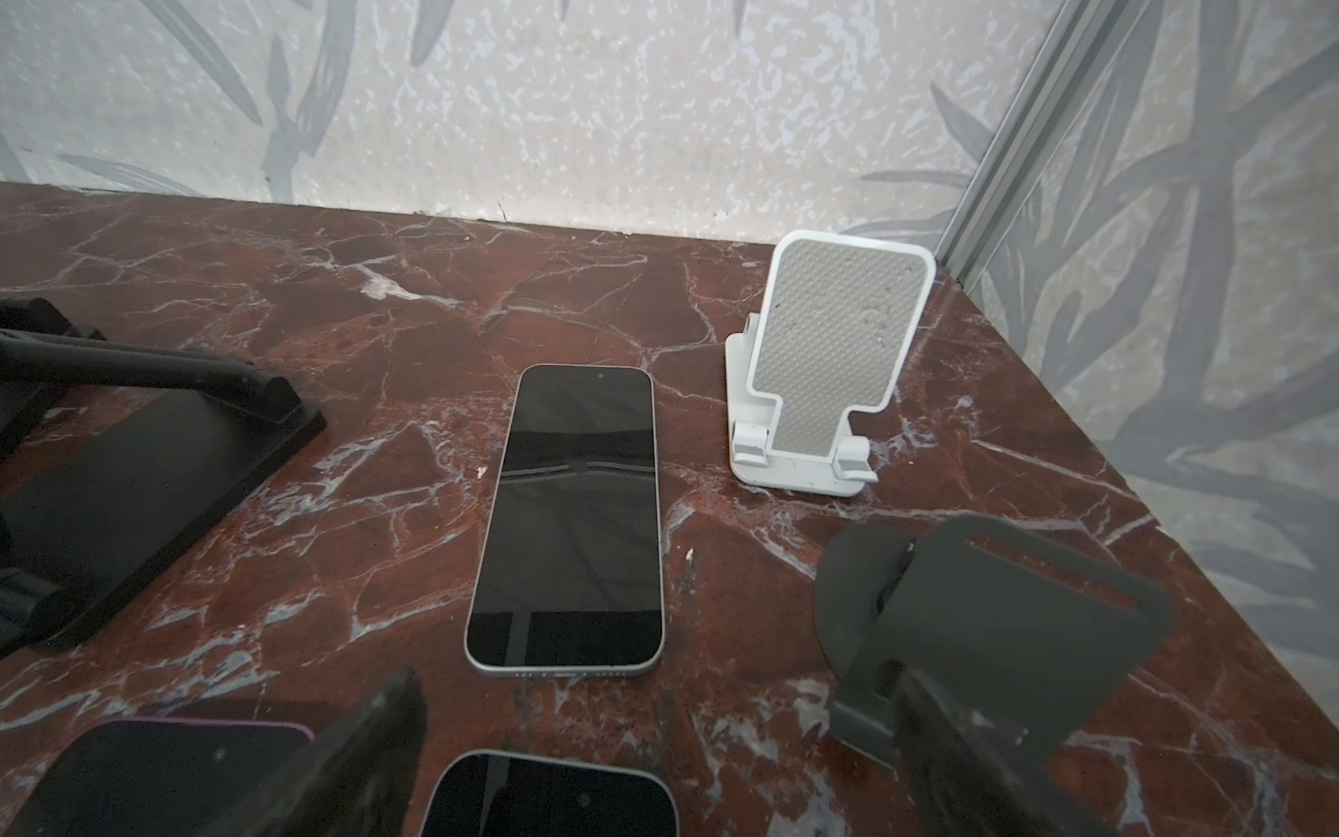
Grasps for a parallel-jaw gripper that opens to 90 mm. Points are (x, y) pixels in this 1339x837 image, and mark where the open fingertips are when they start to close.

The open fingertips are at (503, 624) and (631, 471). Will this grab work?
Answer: No

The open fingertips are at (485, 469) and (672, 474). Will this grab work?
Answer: Yes

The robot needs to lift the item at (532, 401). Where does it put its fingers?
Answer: [[477, 487], [676, 495]]

